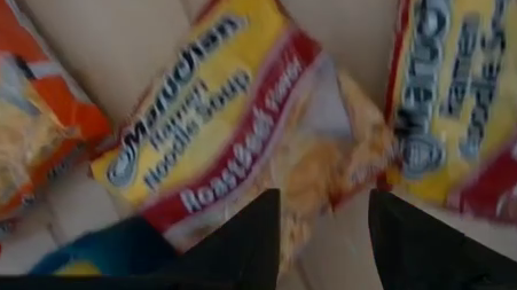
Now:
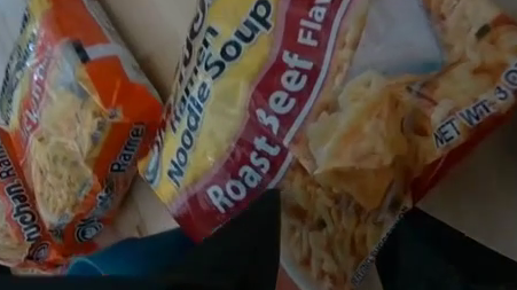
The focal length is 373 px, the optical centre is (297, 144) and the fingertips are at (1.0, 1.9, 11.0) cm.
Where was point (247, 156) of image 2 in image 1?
[220, 174]
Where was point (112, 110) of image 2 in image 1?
[69, 128]
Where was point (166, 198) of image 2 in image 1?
[137, 199]
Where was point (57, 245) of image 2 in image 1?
out of view
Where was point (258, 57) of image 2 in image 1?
[238, 110]
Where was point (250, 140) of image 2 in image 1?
[225, 163]
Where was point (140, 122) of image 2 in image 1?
[92, 138]
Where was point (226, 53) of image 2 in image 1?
[213, 102]
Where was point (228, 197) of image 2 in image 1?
[198, 201]
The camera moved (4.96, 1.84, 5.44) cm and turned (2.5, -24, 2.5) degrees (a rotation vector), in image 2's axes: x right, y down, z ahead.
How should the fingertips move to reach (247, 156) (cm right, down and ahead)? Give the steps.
Same point in image 1: (220, 174)
Lens distortion: small
With the camera's turn undone = (220, 174) rotated by (-2.5, 24, -2.5) degrees = (380, 191)
Shift in x = 380 - 247 = 133 px
Pixels from centre = 380 - 297 = 83 px
Depth = (focal length * move right - pixels from centre * move ahead) / shift = (373 * 4.96 - 83 * 5.44) / 133 = (1850.08 - 451.52) / 133 = 1398.56 / 133 = 10.5 cm
Right of the camera = (x - centre x) * depth / focal length = (247 - 297) * 10.5 / 373 = -1.4 cm
Down from the camera = (y - centre y) * depth / focal length = (156 - 144) * 10.5 / 373 = 0.3 cm
From the fingertips = (right, down, depth) - fingertips = (-1.4, 0.3, 10.5) - (1.0, 1.9, 11.0) = (-2.4, -1.6, -0.5) cm
If I closed now, would that point be between the fingertips? maybe
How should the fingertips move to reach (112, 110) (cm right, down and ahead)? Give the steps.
Same point in image 1: (69, 128)
Lens distortion: small
With the camera's turn undone = (69, 128) rotated by (-2.5, 24, -2.5) degrees = (248, 151)
Shift in x = 248 - 112 = 136 px
Pixels from centre = 248 - 297 = -49 px
Depth = (focal length * move right - pixels from centre * move ahead) / shift = (373 * 4.96 - (-49) * 5.44) / 136 = (1850.08 - (-266.56)) / 136 = 2116.64 / 136 = 15.6 cm
Right of the camera = (x - centre x) * depth / focal length = (112 - 297) * 15.6 / 373 = -7.7 cm
Down from the camera = (y - centre y) * depth / focal length = (110 - 144) * 15.6 / 373 = -1.4 cm
From the fingertips = (right, down, depth) - fingertips = (-7.7, -1.4, 15.6) - (1.0, 1.9, 11.0) = (-8.7, -3.3, 4.6) cm
If I closed now, would that point be between the fingertips? no
